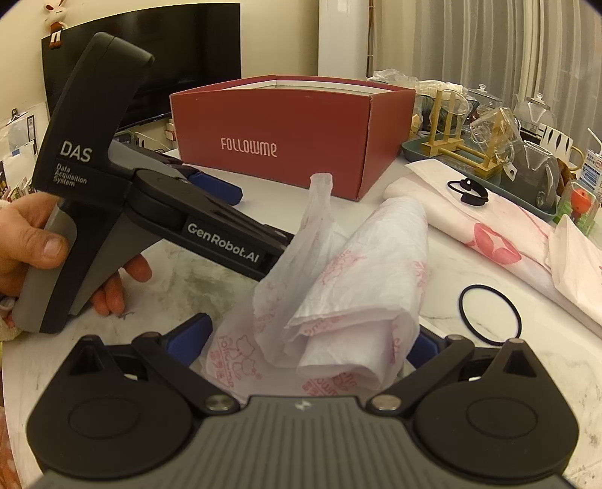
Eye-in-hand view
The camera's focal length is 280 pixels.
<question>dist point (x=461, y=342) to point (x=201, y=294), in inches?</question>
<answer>Roughly 6.0 in</answer>
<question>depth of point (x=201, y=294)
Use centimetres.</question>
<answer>Roughly 17.6 cm</answer>
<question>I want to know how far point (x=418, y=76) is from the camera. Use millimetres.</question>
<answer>Roughly 1720 mm</answer>
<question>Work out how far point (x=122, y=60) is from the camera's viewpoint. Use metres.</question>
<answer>Roughly 0.075 m</answer>
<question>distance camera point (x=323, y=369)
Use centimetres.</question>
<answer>Roughly 8.9 cm</answer>
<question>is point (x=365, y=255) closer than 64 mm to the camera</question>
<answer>No</answer>
